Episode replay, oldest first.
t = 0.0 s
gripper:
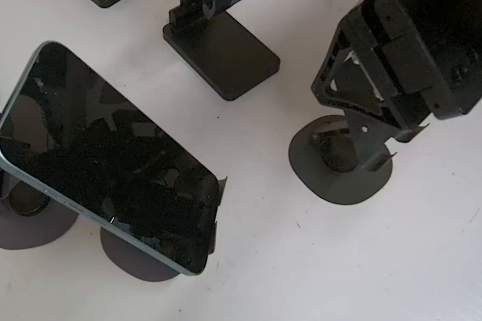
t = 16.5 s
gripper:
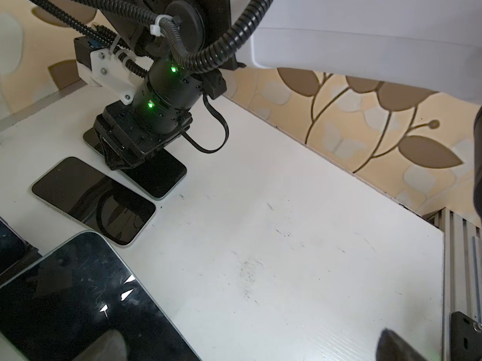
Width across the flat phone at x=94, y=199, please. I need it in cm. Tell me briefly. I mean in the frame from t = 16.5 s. I'd estimate 6.9cm.
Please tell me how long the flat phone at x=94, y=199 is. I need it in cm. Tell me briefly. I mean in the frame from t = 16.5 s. My estimate is 14.7cm.
